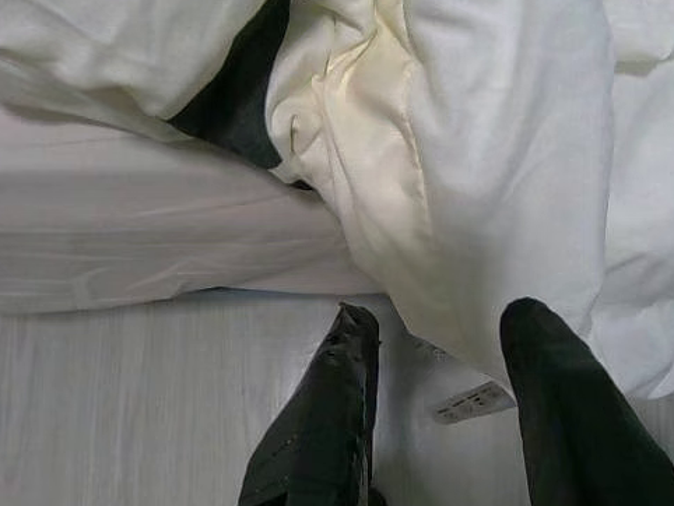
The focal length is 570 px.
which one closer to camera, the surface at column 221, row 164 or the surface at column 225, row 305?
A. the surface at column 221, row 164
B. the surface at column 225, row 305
A
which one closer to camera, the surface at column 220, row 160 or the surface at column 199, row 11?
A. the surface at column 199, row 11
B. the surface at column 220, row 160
A
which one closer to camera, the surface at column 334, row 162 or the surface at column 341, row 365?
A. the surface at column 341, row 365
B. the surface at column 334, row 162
A
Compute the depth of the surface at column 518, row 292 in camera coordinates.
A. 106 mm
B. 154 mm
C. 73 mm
B
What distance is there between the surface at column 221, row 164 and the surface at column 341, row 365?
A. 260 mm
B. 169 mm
B
